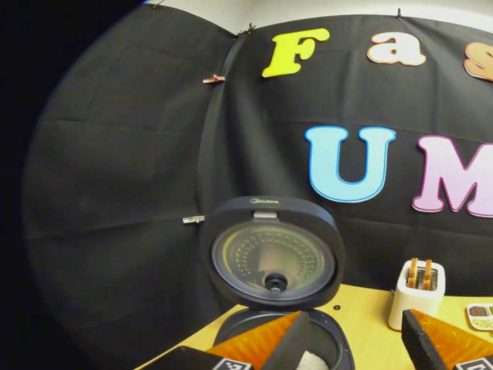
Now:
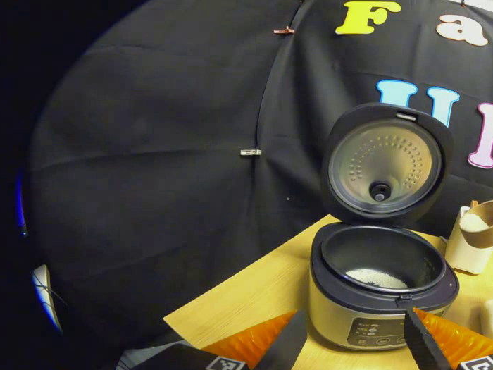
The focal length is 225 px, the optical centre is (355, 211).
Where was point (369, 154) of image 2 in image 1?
[250, 252]
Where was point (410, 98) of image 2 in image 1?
[341, 145]
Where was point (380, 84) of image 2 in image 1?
[309, 133]
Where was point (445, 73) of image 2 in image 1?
[378, 107]
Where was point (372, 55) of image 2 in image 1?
[300, 98]
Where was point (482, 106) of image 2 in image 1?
[422, 140]
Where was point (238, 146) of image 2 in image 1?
[180, 214]
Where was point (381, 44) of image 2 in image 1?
[308, 84]
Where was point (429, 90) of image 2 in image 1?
[362, 132]
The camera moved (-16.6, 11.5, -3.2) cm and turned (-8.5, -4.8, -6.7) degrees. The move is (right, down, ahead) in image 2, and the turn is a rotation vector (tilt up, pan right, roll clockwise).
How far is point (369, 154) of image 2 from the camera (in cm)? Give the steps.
Match in image 1: (250, 252)
Lens distortion: too large to triangulate
Estimated depth ≈ 37.1 cm
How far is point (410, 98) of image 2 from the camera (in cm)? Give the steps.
Match in image 1: (341, 145)
Lens distortion: too large to triangulate
Estimated depth ≈ 75.5 cm
